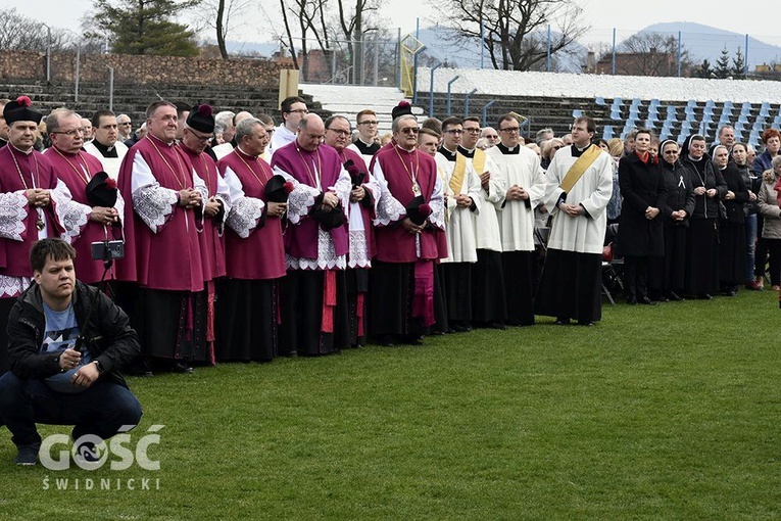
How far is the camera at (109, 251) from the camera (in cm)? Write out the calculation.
Edges: (91, 251), (123, 249)
Real span: about 17.1 cm
Span in the image = sqrt((123 - 91)^2 + (251 - 249)^2) = 32 px
Focal length: about 1300 px
Distance = focal length * real span / span in the image = 1300 * 17.1 / 32 = 694.7 cm
